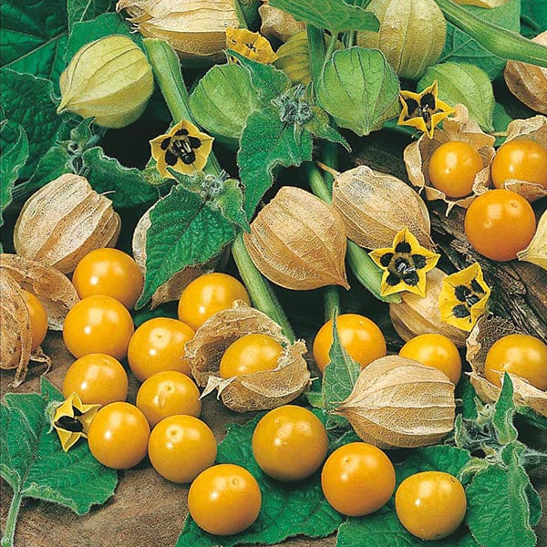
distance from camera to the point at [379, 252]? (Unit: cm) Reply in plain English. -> From the lens, the point at [379, 252] is about 38.2 centimetres away.
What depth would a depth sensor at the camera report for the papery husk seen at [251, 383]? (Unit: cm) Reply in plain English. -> The depth at the papery husk seen at [251, 383] is 36.2 centimetres.
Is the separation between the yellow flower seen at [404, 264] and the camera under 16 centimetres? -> No
